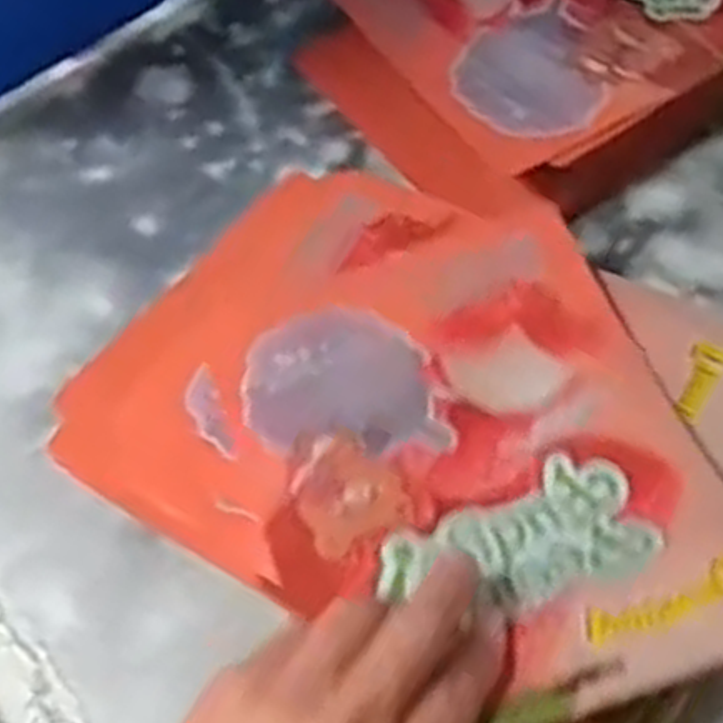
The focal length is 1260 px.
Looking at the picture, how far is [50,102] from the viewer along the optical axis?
24.62 inches

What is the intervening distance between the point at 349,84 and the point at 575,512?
0.26 metres

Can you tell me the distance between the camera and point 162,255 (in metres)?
0.58

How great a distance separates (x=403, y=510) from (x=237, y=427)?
0.08m

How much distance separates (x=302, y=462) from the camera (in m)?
0.47

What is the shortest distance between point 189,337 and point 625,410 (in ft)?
0.59

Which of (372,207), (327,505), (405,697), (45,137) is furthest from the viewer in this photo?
(45,137)

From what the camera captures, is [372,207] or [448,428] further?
[372,207]

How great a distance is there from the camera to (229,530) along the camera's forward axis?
18.91 inches

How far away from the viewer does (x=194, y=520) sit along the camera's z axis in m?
0.48

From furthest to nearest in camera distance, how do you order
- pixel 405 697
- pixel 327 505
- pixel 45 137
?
pixel 45 137 > pixel 327 505 > pixel 405 697

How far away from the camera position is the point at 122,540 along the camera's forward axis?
0.50 metres

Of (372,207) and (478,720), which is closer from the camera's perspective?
(478,720)

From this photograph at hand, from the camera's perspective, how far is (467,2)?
59.2 cm

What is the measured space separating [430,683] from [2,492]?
0.739 ft

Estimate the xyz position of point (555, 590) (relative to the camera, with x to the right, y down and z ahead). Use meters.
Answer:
(0.064, 0.075, 0.416)

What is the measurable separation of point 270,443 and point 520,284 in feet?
0.39

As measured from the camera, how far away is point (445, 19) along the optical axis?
1.931ft

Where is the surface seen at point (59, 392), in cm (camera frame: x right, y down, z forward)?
(-12.6, 1.3, 53.7)

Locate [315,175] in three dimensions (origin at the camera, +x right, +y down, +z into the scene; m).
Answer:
(-0.021, -0.086, 0.586)

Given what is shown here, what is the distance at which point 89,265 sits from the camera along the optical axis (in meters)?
0.57

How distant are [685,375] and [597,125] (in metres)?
0.13

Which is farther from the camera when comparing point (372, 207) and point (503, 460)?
point (372, 207)
